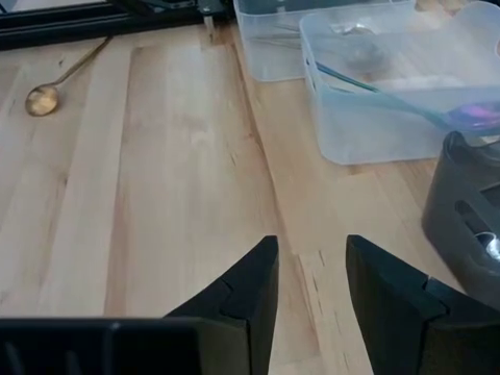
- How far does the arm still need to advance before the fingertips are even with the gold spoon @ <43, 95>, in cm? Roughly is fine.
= 30
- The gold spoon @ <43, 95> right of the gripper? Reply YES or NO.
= NO
